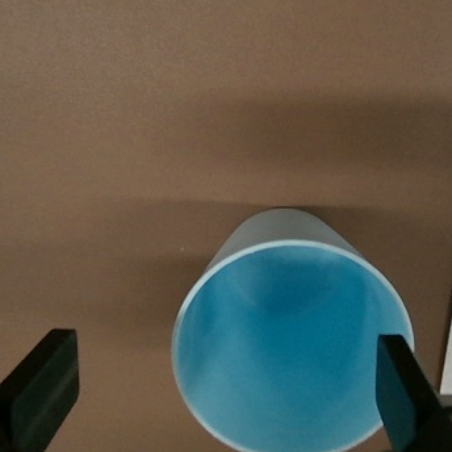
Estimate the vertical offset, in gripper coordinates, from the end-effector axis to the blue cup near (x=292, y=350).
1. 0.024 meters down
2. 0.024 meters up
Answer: 1.
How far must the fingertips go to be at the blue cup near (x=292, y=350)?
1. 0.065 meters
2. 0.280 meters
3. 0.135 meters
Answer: 1.
